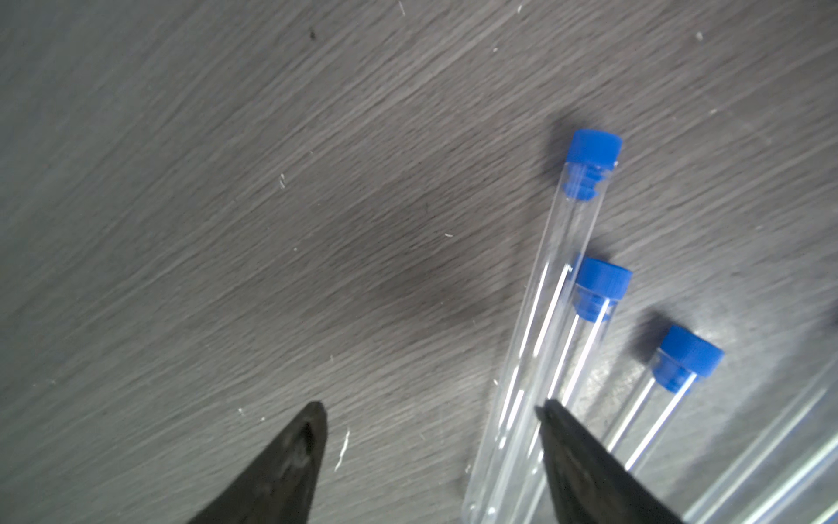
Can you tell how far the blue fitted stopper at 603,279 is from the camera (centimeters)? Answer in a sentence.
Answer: The camera sees the blue fitted stopper at 603,279 at a depth of 10.2 cm.
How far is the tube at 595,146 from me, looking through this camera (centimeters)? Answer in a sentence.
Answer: The distance between the lens and the tube at 595,146 is 9.7 cm.
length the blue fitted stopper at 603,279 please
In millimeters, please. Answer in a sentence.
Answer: The longest measurement of the blue fitted stopper at 603,279 is around 21 mm.
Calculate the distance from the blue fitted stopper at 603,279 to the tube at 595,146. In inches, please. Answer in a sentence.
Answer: The distance separating the blue fitted stopper at 603,279 and the tube at 595,146 is roughly 1.7 in.
